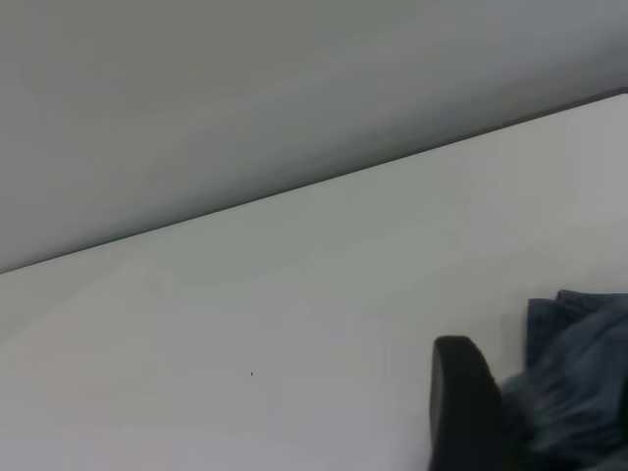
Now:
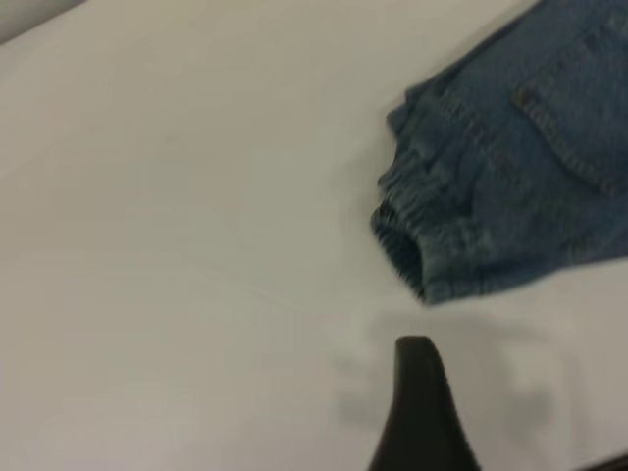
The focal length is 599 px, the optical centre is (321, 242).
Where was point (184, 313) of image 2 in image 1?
out of view
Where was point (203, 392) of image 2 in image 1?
out of view
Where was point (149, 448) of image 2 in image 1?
out of view
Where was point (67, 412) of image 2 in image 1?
out of view
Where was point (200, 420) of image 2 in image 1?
out of view
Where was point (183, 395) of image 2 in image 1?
out of view
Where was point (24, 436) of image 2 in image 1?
out of view
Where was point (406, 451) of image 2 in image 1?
on the gripper
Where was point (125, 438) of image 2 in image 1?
out of view
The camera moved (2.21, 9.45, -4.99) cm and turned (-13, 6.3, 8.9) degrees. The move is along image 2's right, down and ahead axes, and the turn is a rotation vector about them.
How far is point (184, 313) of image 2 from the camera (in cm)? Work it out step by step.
In image 1: out of view, so can't triangulate
Depth ≈ 45.5 cm
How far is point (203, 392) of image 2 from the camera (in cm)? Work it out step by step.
In image 1: out of view, so can't triangulate
Depth ≈ 45.2 cm
